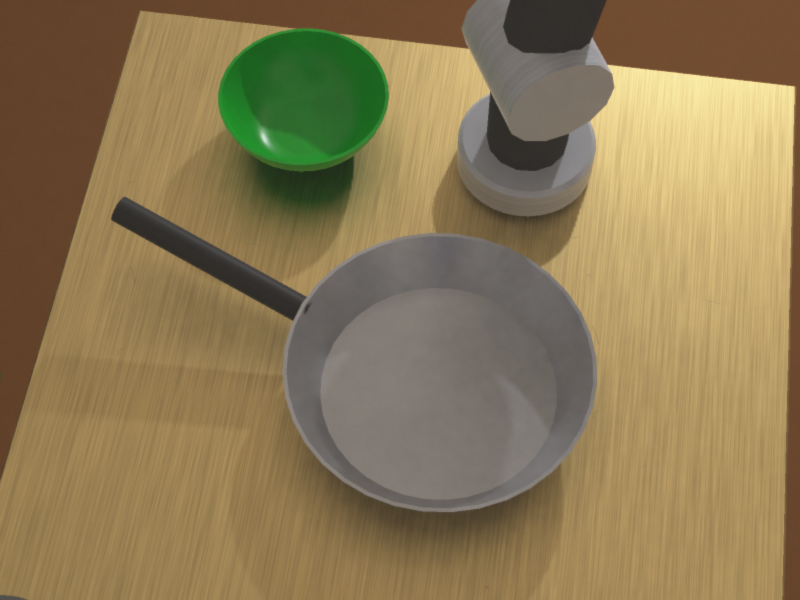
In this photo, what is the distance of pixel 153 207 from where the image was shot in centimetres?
131.7

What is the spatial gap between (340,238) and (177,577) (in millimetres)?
318

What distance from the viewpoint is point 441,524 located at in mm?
1175

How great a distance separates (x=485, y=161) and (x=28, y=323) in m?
1.175

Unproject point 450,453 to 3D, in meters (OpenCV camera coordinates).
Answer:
(0.039, 0.118, 1.200)

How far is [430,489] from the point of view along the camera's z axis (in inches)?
46.64

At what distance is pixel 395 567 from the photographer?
115.8 cm

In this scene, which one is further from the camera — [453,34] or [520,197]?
[453,34]

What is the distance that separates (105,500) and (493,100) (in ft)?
1.430

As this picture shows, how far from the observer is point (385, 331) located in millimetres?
1253

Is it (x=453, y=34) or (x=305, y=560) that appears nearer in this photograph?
(x=305, y=560)

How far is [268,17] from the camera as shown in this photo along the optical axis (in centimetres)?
258.0

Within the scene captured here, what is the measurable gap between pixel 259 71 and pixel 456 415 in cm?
36.1

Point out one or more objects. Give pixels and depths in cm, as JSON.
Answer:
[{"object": "bowl", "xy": [303, 98], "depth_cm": 137.0}]

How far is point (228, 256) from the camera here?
122.7 cm

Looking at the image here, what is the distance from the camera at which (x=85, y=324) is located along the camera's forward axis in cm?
126.0

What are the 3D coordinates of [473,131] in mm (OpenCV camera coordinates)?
(62, -142, 1314)

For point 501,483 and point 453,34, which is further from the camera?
point 453,34
